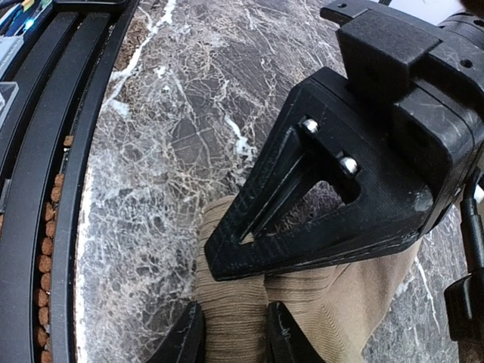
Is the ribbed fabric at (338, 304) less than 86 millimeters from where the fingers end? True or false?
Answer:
true
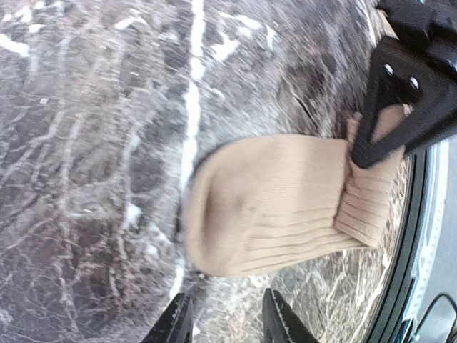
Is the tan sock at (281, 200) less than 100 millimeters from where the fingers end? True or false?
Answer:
true
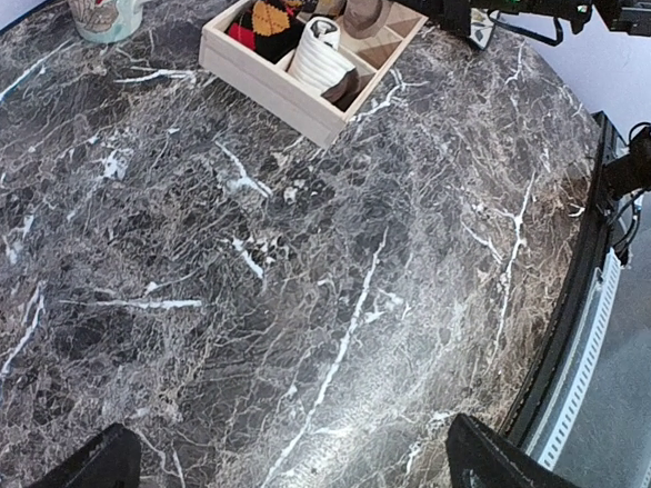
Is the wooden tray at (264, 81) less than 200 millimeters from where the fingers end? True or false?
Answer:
false
